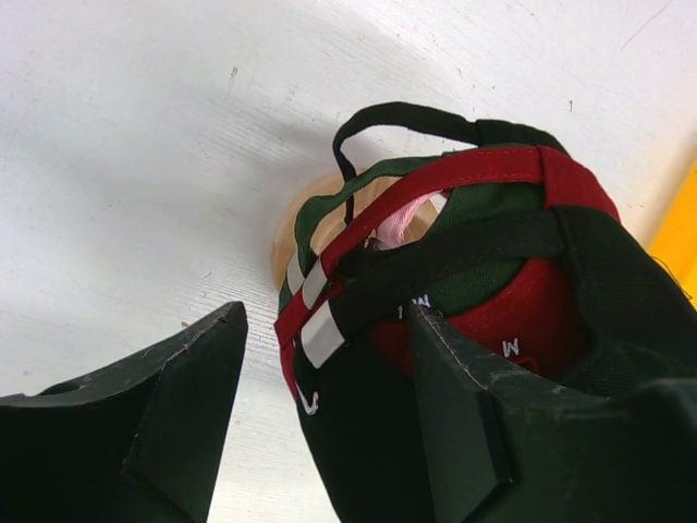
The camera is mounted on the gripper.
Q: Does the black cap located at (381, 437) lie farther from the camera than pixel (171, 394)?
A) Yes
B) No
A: A
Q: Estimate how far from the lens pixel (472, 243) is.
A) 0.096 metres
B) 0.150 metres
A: B
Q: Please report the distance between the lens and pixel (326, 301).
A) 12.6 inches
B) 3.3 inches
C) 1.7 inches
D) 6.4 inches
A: D
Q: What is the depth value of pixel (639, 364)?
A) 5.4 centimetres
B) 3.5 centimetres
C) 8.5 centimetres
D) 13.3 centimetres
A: D
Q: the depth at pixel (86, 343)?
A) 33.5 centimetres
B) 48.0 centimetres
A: A
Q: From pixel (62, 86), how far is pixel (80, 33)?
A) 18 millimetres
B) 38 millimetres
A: B
